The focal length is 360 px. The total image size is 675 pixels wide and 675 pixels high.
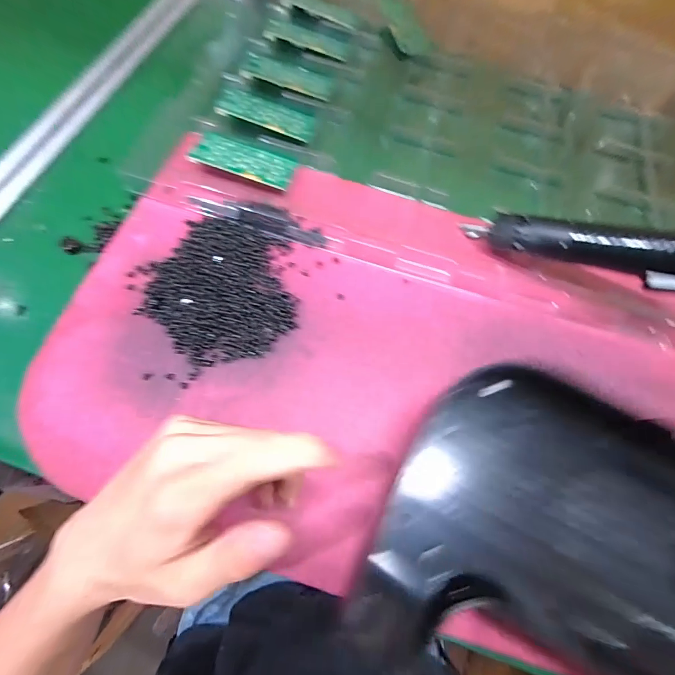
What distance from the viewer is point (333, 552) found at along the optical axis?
24.1cm

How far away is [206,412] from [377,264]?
190 millimetres

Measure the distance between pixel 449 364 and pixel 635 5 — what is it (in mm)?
1169

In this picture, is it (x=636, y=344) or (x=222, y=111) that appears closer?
(x=636, y=344)

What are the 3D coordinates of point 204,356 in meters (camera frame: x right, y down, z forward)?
(-0.104, 0.015, 0.282)

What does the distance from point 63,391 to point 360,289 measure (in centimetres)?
23.9

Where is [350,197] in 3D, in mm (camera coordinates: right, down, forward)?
(13, -134, 349)

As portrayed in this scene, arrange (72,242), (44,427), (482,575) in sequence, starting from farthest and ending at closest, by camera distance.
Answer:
(72,242)
(44,427)
(482,575)

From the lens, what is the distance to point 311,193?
0.344 metres

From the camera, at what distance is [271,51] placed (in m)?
0.407

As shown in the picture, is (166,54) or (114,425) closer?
(114,425)

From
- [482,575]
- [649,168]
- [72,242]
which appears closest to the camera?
[482,575]

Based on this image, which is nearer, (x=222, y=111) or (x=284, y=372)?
(x=284, y=372)

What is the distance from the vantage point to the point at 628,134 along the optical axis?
1.432 feet

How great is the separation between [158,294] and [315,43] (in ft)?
1.172

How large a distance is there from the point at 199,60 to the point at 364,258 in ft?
0.928

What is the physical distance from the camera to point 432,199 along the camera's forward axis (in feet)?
1.162

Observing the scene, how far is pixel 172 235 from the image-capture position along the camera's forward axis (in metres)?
0.318

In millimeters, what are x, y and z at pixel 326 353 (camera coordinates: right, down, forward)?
(-9, 13, 295)

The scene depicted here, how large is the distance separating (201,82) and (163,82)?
0.128ft

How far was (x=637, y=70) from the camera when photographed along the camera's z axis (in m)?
0.720

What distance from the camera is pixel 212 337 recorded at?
0.286 metres

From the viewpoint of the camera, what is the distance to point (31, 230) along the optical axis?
12.45 inches
